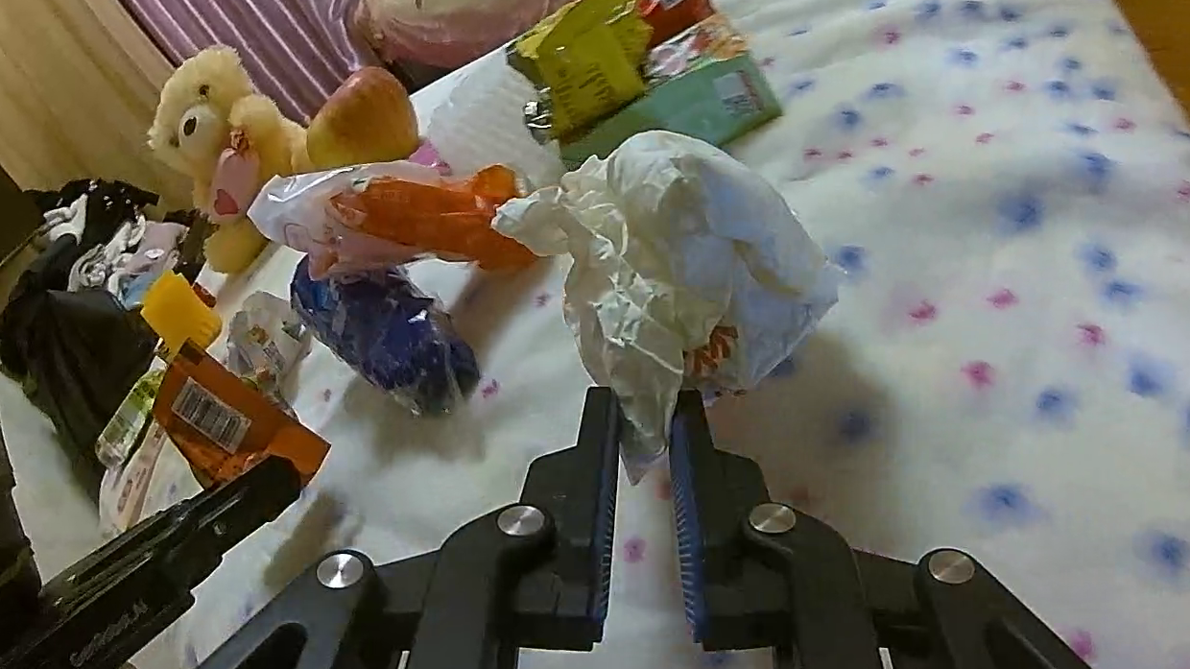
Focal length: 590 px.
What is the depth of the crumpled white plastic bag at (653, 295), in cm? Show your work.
Real size ≈ 5.1 cm
Edges: (576, 338), (796, 217)
Size in the image = √((796 - 576)² + (338 - 217)²) = 251 px
Depth = focal length × real size / size in the image = 590 × 5.1 / 251 = 12.0 cm
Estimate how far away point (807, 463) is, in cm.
12.6
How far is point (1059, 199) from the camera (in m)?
0.130
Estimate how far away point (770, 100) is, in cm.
21.6
